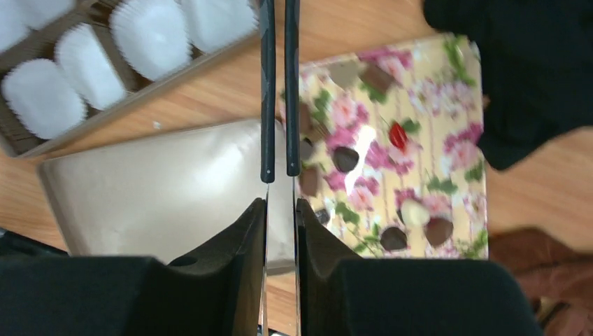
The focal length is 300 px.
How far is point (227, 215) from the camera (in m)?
0.388
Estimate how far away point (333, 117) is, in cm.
34.7
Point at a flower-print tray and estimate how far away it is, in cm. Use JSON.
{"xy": [377, 164], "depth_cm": 35.6}
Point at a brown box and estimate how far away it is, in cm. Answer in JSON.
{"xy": [21, 145], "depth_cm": 33.9}
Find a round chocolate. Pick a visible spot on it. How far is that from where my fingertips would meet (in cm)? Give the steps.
Where the fingertips would meet: pixel (281, 206), depth ≈ 14.9 cm
Round chocolate: pixel (345, 157), depth ≈ 34.3 cm
Ahead = object depth - fingertip depth = 34.3 - 14.9 = 19.4 cm
Right of the fingertips ≈ 6.4 cm
Down from the fingertips ≈ -2.9 cm
Straight-line distance = √(ahead² + right² + down²) = √(19.4² + 6.4² + (-2.9)²) = 20.6 cm
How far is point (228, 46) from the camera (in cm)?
28.2
